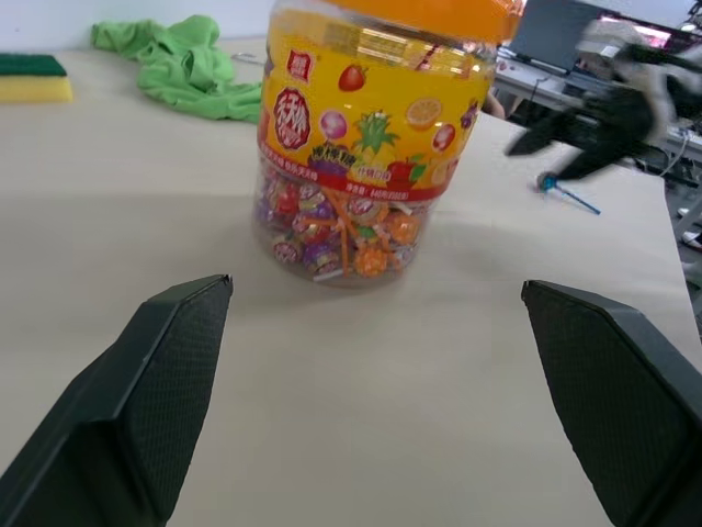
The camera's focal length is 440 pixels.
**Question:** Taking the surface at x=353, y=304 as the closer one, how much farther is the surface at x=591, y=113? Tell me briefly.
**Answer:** by 66 mm

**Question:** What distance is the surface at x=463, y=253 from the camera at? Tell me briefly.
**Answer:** Its depth is about 371 mm.

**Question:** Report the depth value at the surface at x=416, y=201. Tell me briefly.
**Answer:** Roughly 255 mm from the viewpoint.

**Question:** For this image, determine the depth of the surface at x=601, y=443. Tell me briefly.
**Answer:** Depth: 72 mm.

